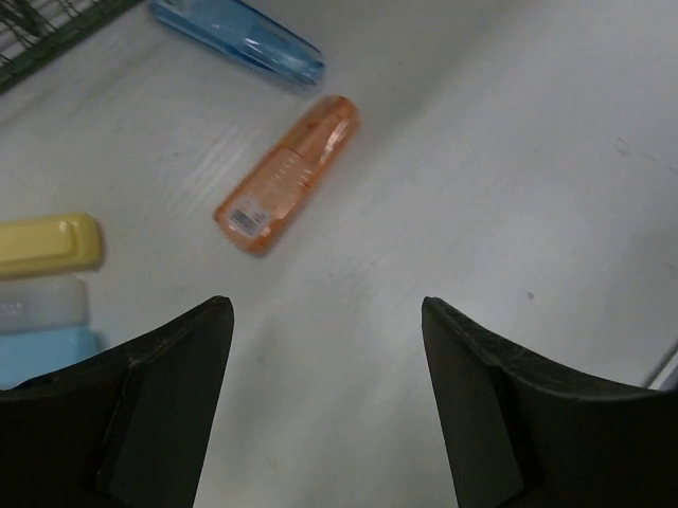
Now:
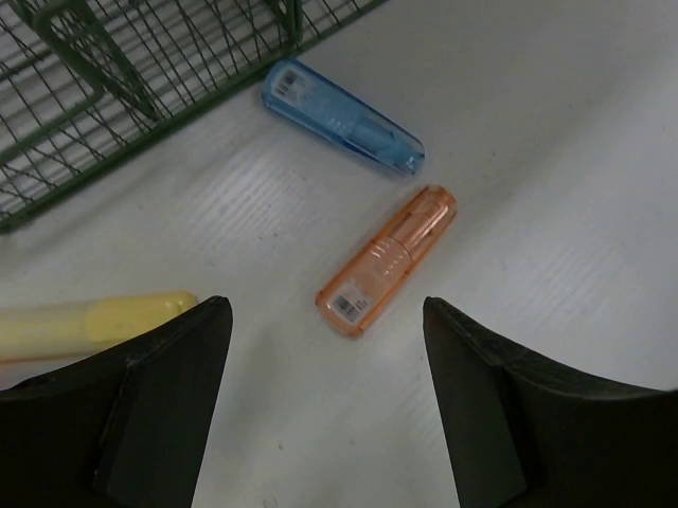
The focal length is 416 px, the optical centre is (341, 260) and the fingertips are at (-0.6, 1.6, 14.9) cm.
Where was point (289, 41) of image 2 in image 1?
out of view
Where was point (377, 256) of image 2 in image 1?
[276, 169]
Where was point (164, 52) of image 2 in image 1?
out of view
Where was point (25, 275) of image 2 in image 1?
out of view
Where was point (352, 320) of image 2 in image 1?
[250, 233]
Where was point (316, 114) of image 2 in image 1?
[207, 24]
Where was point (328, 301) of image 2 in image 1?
[227, 216]
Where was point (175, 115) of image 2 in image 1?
[62, 32]
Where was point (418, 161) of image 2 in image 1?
[318, 71]
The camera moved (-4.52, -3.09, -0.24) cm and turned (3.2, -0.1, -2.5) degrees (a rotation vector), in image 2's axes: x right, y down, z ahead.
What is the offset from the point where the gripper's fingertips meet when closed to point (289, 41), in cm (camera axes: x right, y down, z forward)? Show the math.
In image 1: out of view, so can't triangulate
Depth: about 20.3 cm
Right of the camera = (x - centre x) * depth / focal length = (289 - 341) * 20.3 / 416 = -2.5 cm
Down from the camera = (y - centre y) * depth / focal length = (41 - 260) * 20.3 / 416 = -10.7 cm
From the fingertips = (right, down, depth) - fingertips = (-2.5, -10.7, 20.3) - (-0.6, 1.6, 14.9) = (-1.9, -12.3, 5.4) cm
Between the fingers? no
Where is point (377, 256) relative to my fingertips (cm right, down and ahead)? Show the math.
In image 1: (276, 169)
Lens distortion: small
Without the rotation = (276, 169) rotated by (-3.2, 0.1, 2.5) degrees = (281, 190)
Shift in x = 281 - 377 = -96 px
Pixels from centre = 281 - 341 = -60 px
Depth = (focal length * move right - pixels from centre * move ahead) / shift = (416 * (-4.52) - (-60) * (-0.24)) / (-96) = (-1880.32 - 14.4) / (-96) = -1894.72 / (-96) = 19.7 cm
Right of the camera = (x - centre x) * depth / focal length = (377 - 341) * 19.7 / 416 = 1.7 cm
Down from the camera = (y - centre y) * depth / focal length = (256 - 260) * 19.7 / 416 = -0.2 cm
From the fingertips = (right, down, depth) - fingertips = (1.7, -0.2, 19.7) - (-0.6, 1.6, 14.9) = (2.3, -1.8, 4.8) cm
Between the fingers? no
